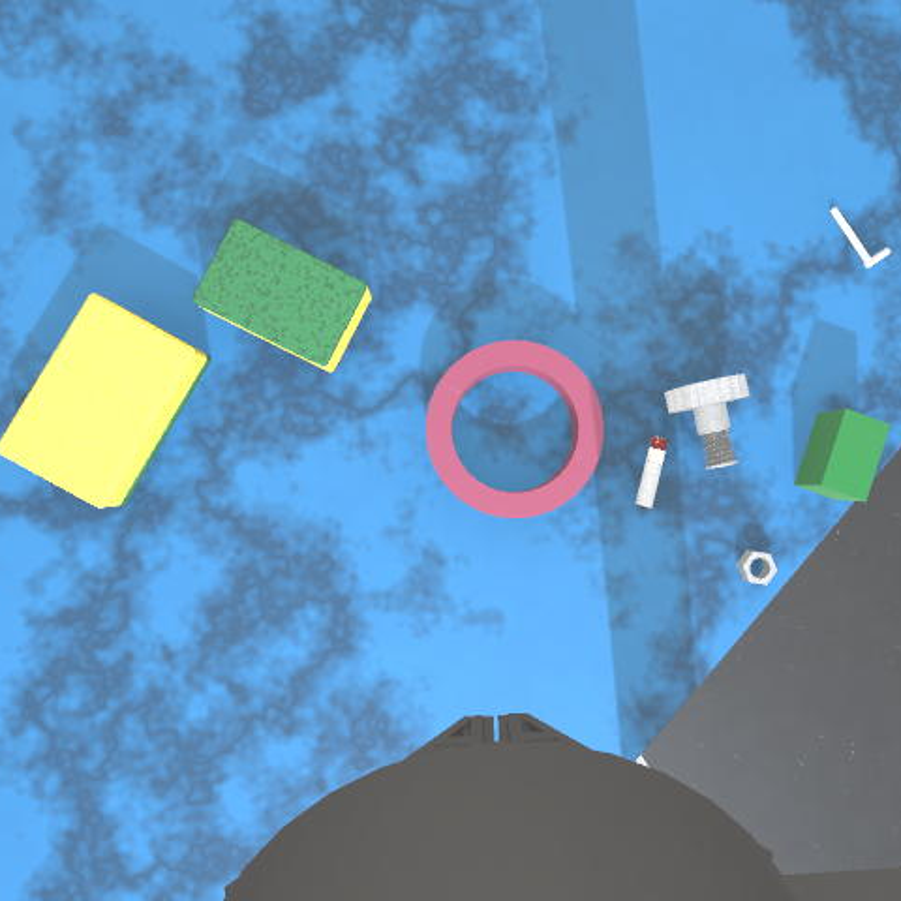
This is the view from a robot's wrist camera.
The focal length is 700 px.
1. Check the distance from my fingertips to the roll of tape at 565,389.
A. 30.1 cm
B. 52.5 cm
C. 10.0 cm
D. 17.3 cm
A
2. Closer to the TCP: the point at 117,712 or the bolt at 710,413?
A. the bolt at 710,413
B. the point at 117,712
A
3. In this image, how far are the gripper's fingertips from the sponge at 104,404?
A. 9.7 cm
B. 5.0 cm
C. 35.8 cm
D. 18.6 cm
C
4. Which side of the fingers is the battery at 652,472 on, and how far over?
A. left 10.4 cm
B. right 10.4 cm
B
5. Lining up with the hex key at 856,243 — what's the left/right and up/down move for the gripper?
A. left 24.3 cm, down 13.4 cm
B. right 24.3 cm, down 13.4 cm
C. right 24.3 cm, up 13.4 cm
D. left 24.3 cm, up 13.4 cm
C
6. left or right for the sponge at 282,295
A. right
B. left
B
